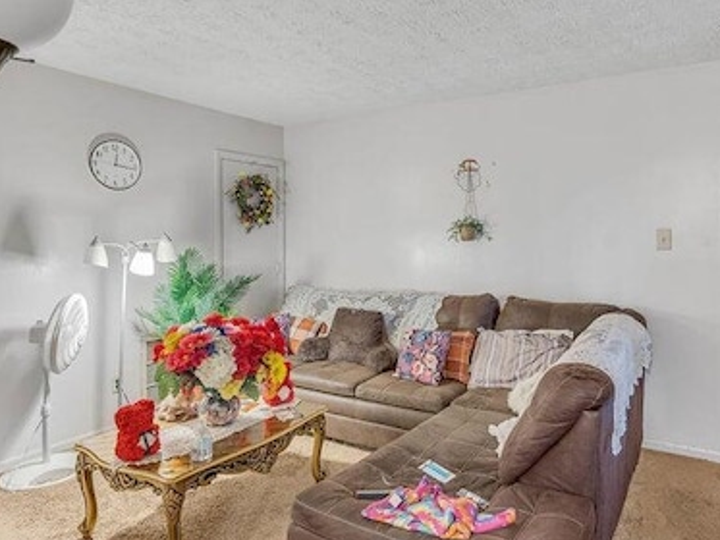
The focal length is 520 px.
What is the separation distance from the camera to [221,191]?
4561 mm

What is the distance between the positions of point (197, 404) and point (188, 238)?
2.02 metres

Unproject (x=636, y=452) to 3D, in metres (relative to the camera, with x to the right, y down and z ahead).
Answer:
(1.58, 1.04, 2.82)

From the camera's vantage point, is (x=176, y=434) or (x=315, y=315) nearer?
(x=176, y=434)

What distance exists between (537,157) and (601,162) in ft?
1.48

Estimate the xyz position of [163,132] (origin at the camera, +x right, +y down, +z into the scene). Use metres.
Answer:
(-1.47, -1.06, 4.15)

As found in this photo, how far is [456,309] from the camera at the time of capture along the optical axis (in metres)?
3.61

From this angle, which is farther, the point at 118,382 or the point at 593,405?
the point at 118,382

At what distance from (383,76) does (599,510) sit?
2.79 meters

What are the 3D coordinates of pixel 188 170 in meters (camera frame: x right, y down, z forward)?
(-1.34, -0.80, 4.33)

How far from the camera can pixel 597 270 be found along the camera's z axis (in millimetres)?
3360

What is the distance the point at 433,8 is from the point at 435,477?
208 centimetres

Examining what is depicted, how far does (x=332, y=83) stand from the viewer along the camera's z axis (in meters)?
3.64

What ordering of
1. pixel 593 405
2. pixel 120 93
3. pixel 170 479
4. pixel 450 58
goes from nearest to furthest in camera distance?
pixel 593 405 < pixel 170 479 < pixel 450 58 < pixel 120 93

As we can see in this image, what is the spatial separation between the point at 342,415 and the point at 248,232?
208 cm

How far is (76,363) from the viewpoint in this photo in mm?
3756

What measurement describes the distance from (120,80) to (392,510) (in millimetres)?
3354

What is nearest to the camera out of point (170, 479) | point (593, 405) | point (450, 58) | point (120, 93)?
point (593, 405)

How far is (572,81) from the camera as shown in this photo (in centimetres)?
339

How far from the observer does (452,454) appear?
89.4 inches

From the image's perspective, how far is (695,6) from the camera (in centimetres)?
221

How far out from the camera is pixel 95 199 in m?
3.77

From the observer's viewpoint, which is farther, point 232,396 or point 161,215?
point 161,215
